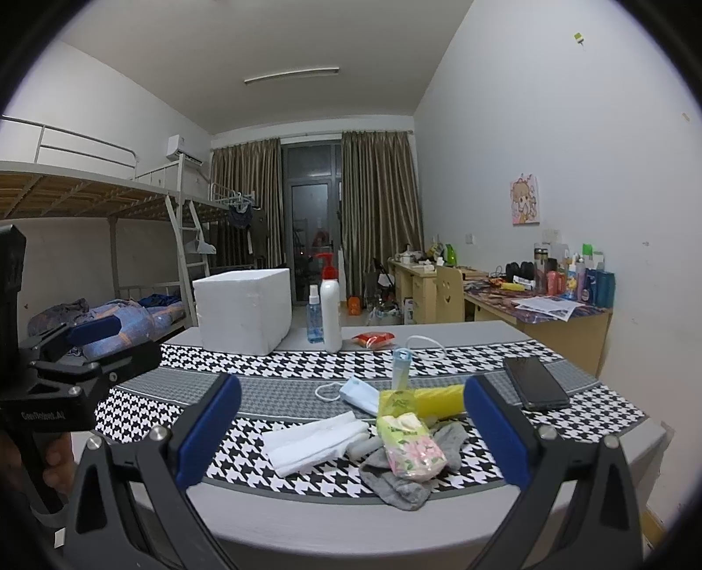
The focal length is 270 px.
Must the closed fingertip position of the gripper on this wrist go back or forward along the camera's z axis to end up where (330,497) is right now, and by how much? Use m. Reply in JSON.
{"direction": "forward", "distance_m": 0.065}

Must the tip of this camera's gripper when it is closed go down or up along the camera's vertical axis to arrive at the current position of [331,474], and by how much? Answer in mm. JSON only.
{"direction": "down", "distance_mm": 136}

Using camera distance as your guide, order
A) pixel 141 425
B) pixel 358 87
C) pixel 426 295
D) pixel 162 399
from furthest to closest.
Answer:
pixel 358 87, pixel 426 295, pixel 162 399, pixel 141 425

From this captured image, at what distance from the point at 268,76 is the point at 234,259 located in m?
2.773

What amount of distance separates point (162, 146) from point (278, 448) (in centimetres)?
383.6

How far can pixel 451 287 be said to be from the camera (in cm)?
125.8

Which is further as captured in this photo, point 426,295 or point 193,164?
point 193,164

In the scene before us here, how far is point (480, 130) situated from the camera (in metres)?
1.698

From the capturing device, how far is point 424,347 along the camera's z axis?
0.541 m

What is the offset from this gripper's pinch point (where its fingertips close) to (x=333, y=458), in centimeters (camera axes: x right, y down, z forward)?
(-2.0, 12.9, 11.4)

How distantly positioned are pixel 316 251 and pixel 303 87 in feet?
8.257

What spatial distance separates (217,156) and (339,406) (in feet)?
15.546

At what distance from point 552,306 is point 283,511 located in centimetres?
103.9

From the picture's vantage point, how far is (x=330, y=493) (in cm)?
19.9

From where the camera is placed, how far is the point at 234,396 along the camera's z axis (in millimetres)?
99

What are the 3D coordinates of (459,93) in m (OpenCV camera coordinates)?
(1.037, -1.984, 1.877)

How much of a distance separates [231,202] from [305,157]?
5.221ft

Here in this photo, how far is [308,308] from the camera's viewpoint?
59.7 centimetres

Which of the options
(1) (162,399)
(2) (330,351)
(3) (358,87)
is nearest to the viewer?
(1) (162,399)

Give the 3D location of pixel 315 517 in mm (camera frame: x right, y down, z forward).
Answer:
(-30, 184, 170)

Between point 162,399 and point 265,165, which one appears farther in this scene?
point 265,165

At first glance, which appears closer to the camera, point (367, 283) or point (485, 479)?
point (485, 479)

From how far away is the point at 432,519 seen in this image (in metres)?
0.160

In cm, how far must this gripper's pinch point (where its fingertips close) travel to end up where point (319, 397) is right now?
25.9

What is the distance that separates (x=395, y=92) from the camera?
288.8cm

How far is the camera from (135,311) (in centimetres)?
122.8

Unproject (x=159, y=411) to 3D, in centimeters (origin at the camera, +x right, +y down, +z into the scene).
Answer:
(-28.3, 16.6, 29.5)
